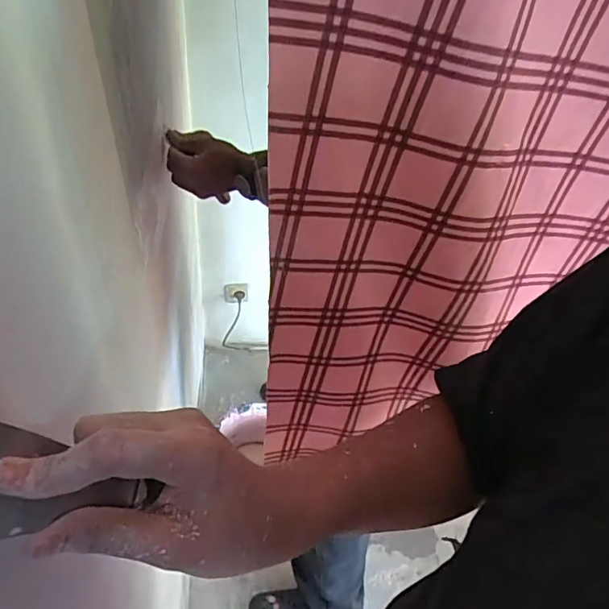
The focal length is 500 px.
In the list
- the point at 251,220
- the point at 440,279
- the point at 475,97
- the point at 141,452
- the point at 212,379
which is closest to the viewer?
the point at 141,452

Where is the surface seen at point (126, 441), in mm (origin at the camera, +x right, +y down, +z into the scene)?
(-77, 59, 214)

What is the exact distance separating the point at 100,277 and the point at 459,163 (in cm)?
30.5

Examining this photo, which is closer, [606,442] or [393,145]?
[606,442]

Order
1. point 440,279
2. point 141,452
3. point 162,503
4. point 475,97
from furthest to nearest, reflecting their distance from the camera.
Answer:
point 440,279 > point 475,97 > point 162,503 > point 141,452

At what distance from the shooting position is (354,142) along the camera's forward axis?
31.8cm

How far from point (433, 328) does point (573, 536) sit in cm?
23.8

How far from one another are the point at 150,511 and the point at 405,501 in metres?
0.185

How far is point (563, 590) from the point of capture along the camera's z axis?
0.693ft

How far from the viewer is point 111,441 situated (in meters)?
0.211

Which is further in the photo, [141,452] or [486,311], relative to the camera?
[486,311]

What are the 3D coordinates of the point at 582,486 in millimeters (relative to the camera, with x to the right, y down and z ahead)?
(125, 82, 224)

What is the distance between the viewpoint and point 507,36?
279 mm

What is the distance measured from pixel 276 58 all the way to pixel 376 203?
119mm

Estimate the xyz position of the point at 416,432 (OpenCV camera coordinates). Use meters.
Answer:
(0.086, 0.098, 0.379)

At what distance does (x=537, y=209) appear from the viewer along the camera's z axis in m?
0.386

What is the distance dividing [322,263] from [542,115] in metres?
0.180

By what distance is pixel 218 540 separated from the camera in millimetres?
243

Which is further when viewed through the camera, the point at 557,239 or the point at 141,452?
the point at 557,239

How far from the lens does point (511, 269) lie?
0.413 m

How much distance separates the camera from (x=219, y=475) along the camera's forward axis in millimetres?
241

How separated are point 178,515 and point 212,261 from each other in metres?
1.304

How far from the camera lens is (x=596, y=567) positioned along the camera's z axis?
7.94 inches
